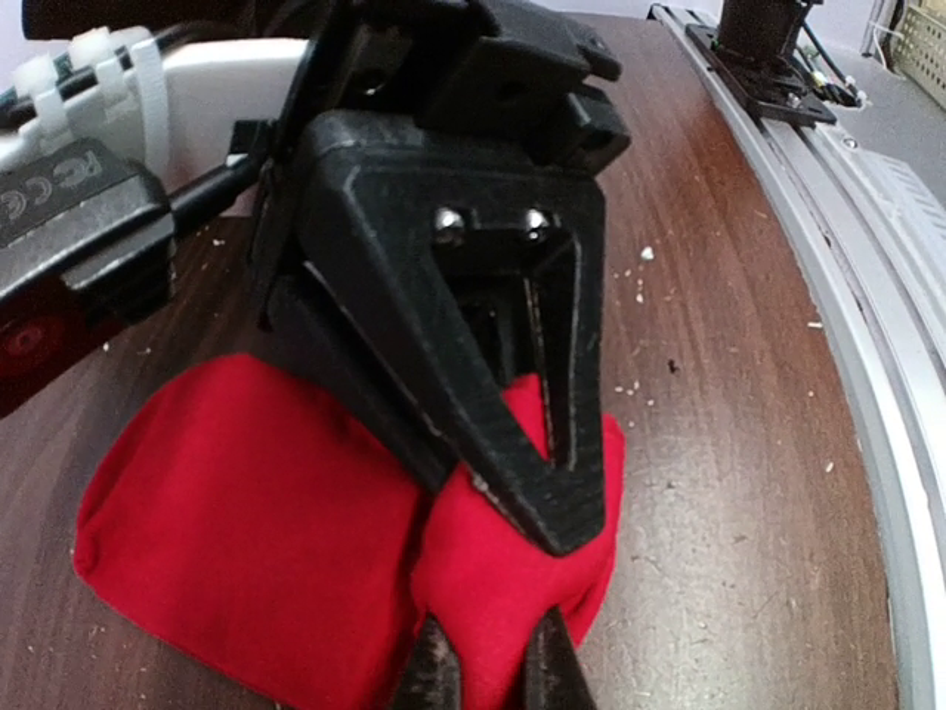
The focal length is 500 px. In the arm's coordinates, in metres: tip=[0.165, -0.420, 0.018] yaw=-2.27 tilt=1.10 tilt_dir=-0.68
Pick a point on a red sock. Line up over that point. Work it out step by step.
Red sock: at (254, 531)
Going straight down, the gripper lands at: (491, 623)
Error right in the picture ≈ -0.058 m
Error up in the picture ≈ 0.019 m
Picture right, in the arm's axes = (cos(yaw), sin(yaw)) = (cos(-2.27), sin(-2.27)) = (-0.644, -0.765)
Picture up, in the arm's axes = (-sin(yaw), cos(yaw)) = (0.765, -0.644)
Move = error right × picture right + error up × picture up = -0.058 × (-0.644, -0.765) + 0.019 × (0.765, -0.644) = (0.052, 0.032) m
Goal = tip + move = (0.165, -0.420) + (0.052, 0.032) = (0.217, -0.388) m
Length of the move = √(0.052² + 0.032²) = 0.061 m
Lined up already (within 0.02 m)? 0.061 ≥ 0.02, so no
